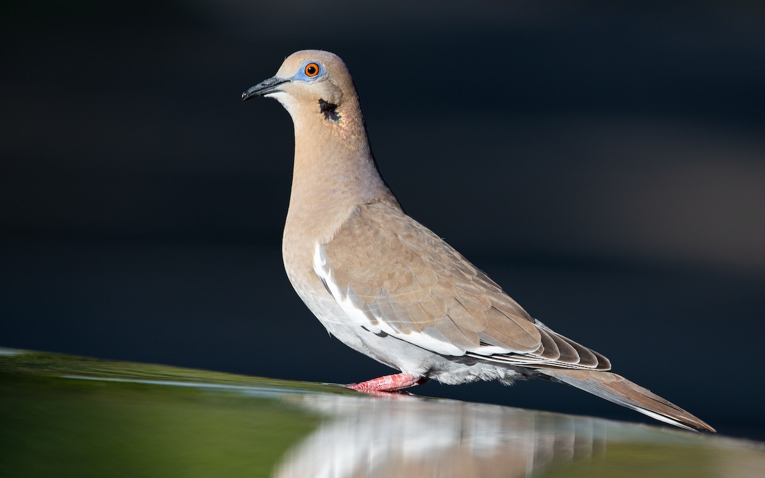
**What distance separates the white-winged dove from the camera?**
~0.578 m.

**Distance from the white-winged dove at column 406, row 264 to the spot at pixel column 531, row 351?**
~0.074 m.

**Guess how far the spot at pixel column 531, row 351 is from the lens.**
~0.545 m.

**Not the pixel distance, the real one: how far is the spot at pixel column 346, row 229 from the spot at pixel column 276, row 89?**
~0.077 m.

**Camera-to-spot at pixel column 276, row 89 range?**
~0.598 m.

**Does the spot at pixel column 346, row 229 lie beyond 1.3 m of the camera? Answer yes or no.**
No.

**Let me know the depth of the spot at pixel column 473, row 296.**
~0.574 m.

